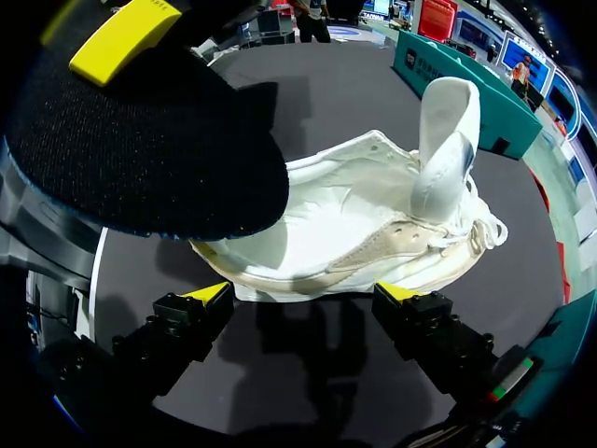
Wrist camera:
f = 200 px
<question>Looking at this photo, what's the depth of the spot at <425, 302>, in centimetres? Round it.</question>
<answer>7 cm</answer>
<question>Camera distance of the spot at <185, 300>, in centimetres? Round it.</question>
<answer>7 cm</answer>
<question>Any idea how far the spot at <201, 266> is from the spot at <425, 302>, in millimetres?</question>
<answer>205 mm</answer>
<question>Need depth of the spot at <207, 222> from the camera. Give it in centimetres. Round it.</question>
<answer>6 cm</answer>
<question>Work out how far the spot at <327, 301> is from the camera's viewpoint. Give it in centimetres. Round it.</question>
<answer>17 cm</answer>
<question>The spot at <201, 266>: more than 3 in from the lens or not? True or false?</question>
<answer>true</answer>
